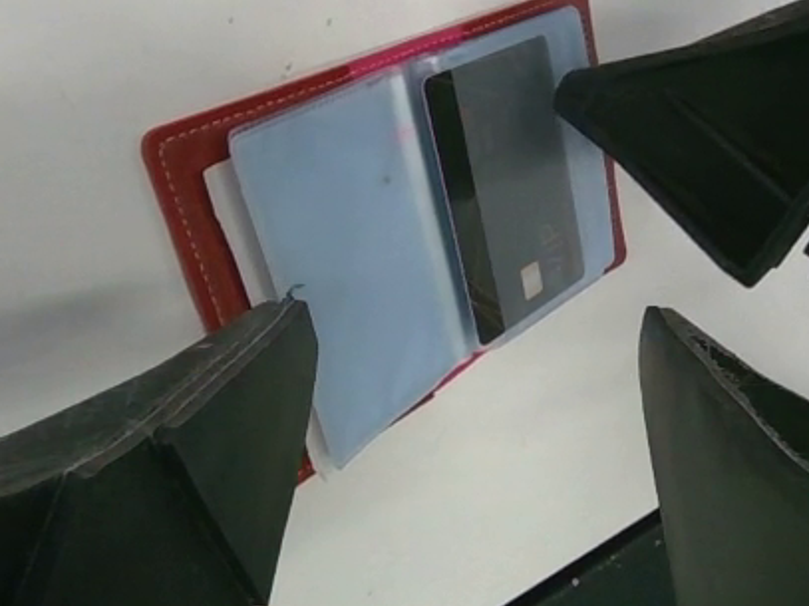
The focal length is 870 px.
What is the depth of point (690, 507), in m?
0.108
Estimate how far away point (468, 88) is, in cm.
25.4
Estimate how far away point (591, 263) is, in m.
0.308
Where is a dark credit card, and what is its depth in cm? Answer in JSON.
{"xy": [497, 134], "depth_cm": 26.5}
